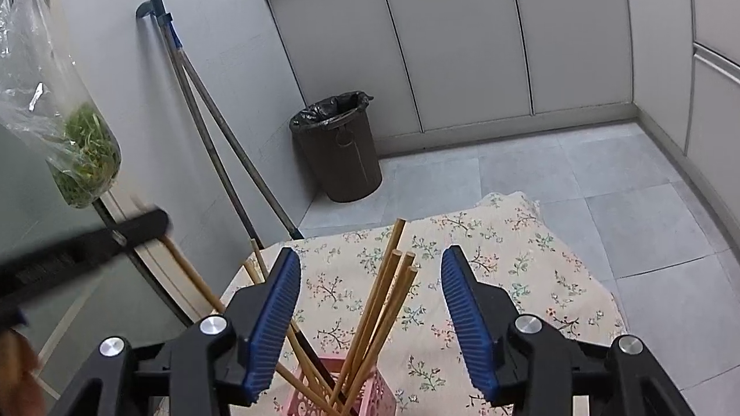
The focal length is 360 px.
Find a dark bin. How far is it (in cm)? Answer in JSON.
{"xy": [341, 147], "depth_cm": 109.6}
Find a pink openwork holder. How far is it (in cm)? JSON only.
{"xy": [344, 415], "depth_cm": 28.4}
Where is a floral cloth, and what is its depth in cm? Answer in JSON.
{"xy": [547, 307], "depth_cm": 36.2}
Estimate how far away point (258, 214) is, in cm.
96.6
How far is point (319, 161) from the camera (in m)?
1.14
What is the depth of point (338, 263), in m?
0.54
